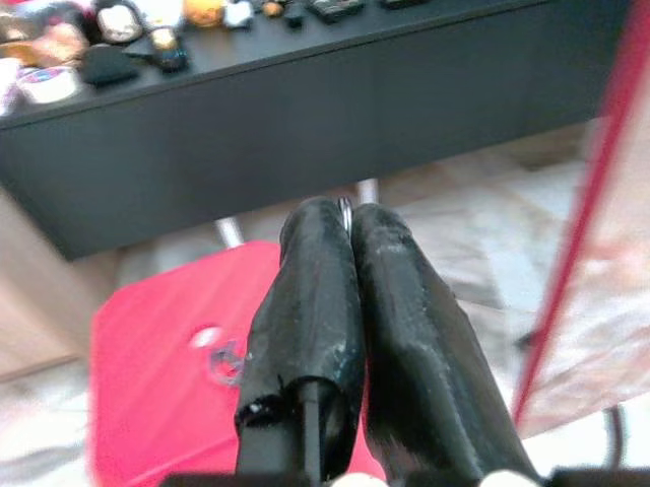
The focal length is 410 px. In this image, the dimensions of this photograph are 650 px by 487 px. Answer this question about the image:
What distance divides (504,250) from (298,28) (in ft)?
2.37

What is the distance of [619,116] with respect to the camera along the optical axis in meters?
0.22

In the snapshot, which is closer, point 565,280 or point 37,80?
point 565,280

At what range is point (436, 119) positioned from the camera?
0.91 metres

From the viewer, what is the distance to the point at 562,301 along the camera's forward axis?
1.038 ft

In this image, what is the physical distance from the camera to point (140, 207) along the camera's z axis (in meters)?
0.88

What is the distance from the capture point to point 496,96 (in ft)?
2.98

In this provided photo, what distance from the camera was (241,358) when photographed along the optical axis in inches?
16.14

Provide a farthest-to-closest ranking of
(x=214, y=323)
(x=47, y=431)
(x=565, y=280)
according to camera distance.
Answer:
(x=47, y=431) > (x=214, y=323) > (x=565, y=280)

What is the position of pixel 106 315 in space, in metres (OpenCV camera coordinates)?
(-0.259, 0.094, 0.488)

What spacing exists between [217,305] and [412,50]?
2.108ft

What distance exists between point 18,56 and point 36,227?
0.37 m

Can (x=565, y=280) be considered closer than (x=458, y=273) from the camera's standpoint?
Yes

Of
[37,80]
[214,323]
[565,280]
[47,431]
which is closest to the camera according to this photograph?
[565,280]

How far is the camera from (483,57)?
846mm

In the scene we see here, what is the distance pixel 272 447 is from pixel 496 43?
0.96m

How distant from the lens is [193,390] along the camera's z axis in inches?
15.77

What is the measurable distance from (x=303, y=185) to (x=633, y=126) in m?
0.76

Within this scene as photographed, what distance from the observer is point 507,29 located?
82.1cm

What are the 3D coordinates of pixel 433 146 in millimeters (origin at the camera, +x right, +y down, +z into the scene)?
(261, -212, 956)

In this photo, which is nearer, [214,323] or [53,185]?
[214,323]

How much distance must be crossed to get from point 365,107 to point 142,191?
50.3 cm

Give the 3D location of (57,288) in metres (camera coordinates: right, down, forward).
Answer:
(-0.566, 0.112, 0.869)
